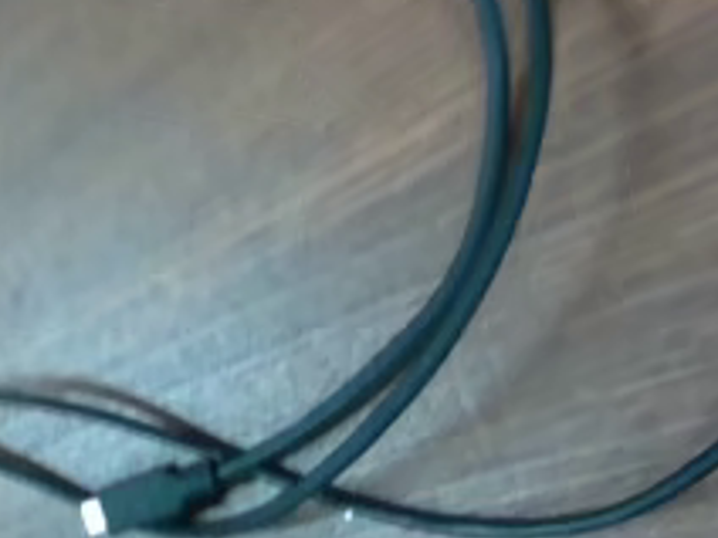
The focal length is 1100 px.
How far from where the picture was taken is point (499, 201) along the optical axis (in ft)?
0.727

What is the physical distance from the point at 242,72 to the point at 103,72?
4.2 cm

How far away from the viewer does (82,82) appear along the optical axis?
27.4cm

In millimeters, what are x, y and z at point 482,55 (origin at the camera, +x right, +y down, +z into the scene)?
(21, -39, 225)

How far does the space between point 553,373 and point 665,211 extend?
34 mm

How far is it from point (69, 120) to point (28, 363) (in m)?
0.064

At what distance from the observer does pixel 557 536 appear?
21.4 cm

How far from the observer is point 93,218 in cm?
27.2

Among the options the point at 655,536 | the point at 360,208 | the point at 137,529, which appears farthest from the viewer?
the point at 137,529

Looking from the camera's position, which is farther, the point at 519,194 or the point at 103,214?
the point at 103,214

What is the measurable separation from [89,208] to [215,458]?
7.2cm

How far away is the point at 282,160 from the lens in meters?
0.245

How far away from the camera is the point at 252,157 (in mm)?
249

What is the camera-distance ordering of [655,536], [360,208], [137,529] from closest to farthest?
[655,536] < [360,208] < [137,529]

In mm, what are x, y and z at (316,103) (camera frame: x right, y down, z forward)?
(-10, -35, 242)

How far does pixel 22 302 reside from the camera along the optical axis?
0.284 m

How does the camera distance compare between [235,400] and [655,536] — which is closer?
[655,536]

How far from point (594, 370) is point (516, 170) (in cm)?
3.9

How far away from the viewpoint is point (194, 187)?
25.7 cm

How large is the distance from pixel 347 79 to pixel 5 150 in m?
0.103

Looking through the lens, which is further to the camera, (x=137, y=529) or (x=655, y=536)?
(x=137, y=529)

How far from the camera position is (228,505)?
0.818 feet

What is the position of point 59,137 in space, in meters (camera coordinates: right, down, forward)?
(-0.076, -0.035, 0.278)
